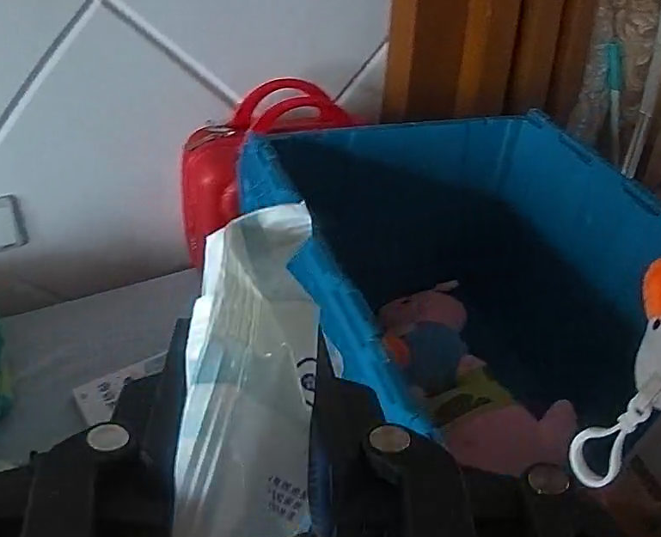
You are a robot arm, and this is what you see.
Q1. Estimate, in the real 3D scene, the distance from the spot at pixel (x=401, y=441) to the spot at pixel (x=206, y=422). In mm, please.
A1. ~32 millimeters

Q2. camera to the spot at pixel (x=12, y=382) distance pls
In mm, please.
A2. ~600 millimeters

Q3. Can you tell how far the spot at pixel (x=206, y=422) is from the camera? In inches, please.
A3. ~3.3 inches

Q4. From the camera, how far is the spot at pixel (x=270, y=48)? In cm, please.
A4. ~73.7 centimeters

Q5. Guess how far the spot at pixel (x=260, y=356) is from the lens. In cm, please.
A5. ~9.6 centimeters

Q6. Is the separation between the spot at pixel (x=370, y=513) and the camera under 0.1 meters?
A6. yes

